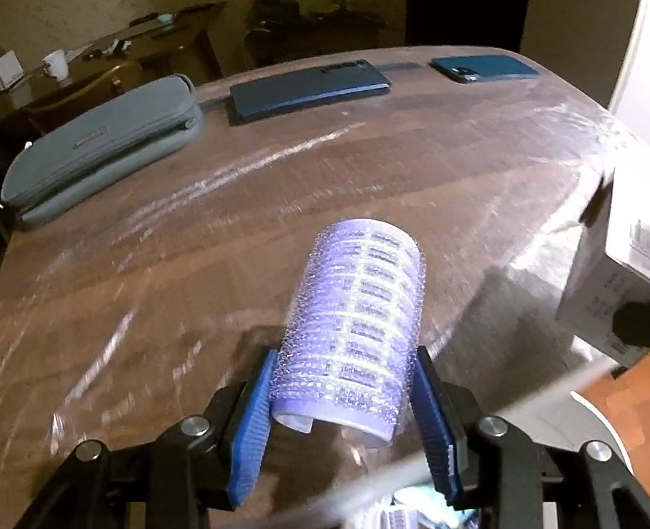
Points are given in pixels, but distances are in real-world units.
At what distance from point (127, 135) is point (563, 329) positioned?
13.90 inches

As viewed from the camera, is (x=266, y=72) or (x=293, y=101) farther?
(x=266, y=72)

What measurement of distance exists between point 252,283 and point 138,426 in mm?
105

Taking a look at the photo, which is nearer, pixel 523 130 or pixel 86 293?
pixel 86 293

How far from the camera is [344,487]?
0.143 metres

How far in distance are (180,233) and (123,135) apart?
0.120 m

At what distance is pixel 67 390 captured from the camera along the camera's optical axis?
173 millimetres

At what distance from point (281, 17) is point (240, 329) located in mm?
1625

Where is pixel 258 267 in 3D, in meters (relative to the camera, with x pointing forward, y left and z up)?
(0.219, 0.040, -0.002)

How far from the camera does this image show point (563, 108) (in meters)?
0.334

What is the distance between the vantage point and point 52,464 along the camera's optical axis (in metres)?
0.144

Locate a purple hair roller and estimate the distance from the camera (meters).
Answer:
[355,323], 0.106 meters

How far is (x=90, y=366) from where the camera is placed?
183mm

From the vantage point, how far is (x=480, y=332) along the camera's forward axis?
0.182 m

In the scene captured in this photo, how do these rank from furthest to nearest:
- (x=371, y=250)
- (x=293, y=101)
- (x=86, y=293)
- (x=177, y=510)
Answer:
(x=293, y=101) > (x=86, y=293) > (x=371, y=250) > (x=177, y=510)

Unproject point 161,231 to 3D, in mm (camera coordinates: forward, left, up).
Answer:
(247, 118, 24)

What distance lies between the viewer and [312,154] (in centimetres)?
28.6

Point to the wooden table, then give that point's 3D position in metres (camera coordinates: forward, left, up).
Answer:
(285, 192), at (0.260, 0.028, 0.051)

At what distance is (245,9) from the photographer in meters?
1.379
